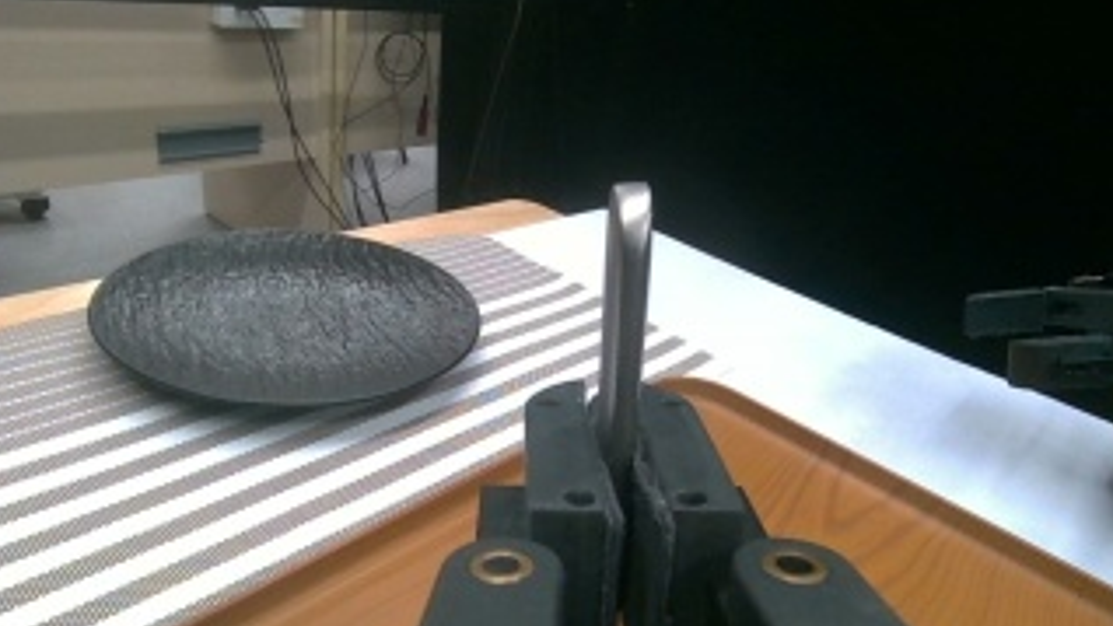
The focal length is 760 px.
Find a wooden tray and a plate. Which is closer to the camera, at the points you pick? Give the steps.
Wooden tray: pixel (1013, 617), depth ≈ 32.6 cm
Plate: pixel (295, 319), depth ≈ 43.9 cm
Comparison: 32.6 < 43.9
Closer to the camera: wooden tray
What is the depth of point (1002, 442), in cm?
45.9
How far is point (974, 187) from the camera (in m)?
0.96
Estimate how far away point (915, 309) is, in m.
1.05
